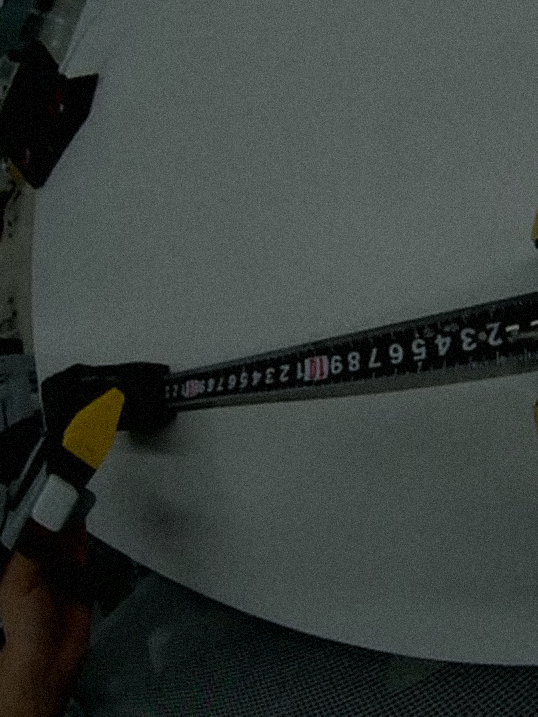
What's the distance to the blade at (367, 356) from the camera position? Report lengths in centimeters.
15.0
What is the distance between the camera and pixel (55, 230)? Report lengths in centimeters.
45.2
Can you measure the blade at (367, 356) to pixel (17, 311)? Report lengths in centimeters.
354.9
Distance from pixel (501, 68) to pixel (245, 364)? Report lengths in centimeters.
18.3
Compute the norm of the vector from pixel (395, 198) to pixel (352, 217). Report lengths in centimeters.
2.2
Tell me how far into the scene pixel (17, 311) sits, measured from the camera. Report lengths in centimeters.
290.5
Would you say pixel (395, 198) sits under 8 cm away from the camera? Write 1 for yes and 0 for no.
0
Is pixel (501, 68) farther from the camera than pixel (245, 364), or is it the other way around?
pixel (245, 364)
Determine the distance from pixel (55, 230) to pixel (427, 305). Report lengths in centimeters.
48.5
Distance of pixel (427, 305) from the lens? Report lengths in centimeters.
14.6
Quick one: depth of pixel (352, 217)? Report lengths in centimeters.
16.6
